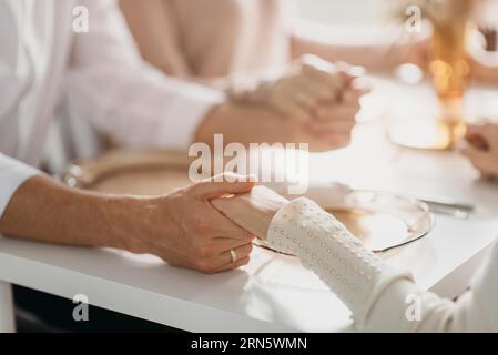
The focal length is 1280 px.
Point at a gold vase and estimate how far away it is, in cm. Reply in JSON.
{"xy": [449, 78], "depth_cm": 243.2}
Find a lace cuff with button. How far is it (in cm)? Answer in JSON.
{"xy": [332, 254], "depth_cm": 159.7}
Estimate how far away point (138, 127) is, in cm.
259.3
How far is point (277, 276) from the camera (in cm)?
171.7
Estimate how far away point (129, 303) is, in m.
1.700
